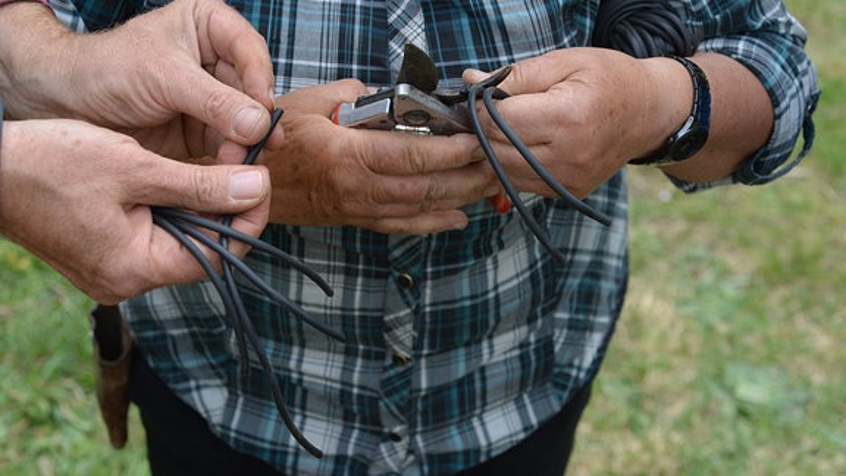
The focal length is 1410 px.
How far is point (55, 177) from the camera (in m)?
0.67
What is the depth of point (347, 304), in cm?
83.7
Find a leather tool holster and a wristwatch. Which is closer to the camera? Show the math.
Leather tool holster: at (112, 370), depth ≈ 96.5 cm
Wristwatch: at (691, 124), depth ≈ 80.7 cm
Compare the depths: 80.7 < 96.5
Closer to the camera: wristwatch
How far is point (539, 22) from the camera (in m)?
0.80
